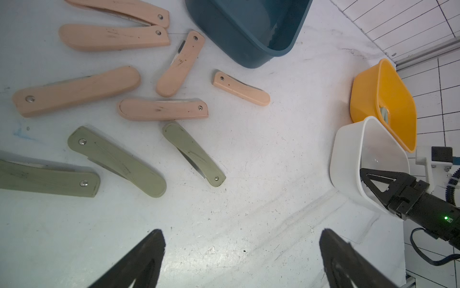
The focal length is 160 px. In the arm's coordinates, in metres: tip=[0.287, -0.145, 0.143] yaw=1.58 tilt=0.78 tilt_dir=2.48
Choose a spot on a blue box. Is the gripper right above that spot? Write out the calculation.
Blue box: at (249, 37)
Going straight down, the gripper lands at: (185, 198)
Gap right in the picture: about 0.052 m
Gap up in the picture: about 0.179 m
Picture right, in the arm's axes = (cos(yaw), sin(yaw)) = (cos(1.58), sin(1.58)) = (-0.009, 1.000)
Picture up, in the arm's axes = (-sin(yaw), cos(yaw)) = (-1.000, -0.009)
Move = gap right * picture right + gap up * picture up = 0.052 * (-0.009, 1.000) + 0.179 * (-1.000, -0.009) = (-0.179, 0.050) m
New position = tip + move = (0.287, -0.145) + (-0.179, 0.050) = (0.108, -0.095) m
Length of the move = sqrt((-0.179)^2 + 0.050^2) = 0.186 m
Lined up (within 0.02 m)? 0.186 >= 0.02, so no
